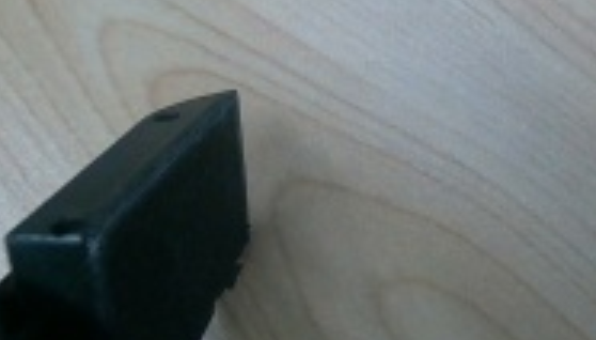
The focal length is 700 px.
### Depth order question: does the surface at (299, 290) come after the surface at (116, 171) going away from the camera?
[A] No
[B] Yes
[B]

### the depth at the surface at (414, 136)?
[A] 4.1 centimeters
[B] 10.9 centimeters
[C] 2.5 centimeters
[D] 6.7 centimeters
[B]

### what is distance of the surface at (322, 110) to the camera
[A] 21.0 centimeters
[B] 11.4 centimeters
[B]

